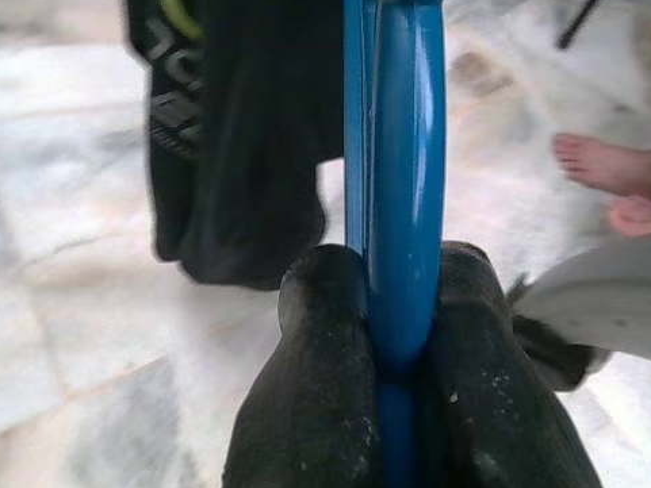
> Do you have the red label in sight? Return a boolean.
False
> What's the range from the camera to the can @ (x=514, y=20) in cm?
This photo doesn't show any can.
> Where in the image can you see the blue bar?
(x=405, y=133)
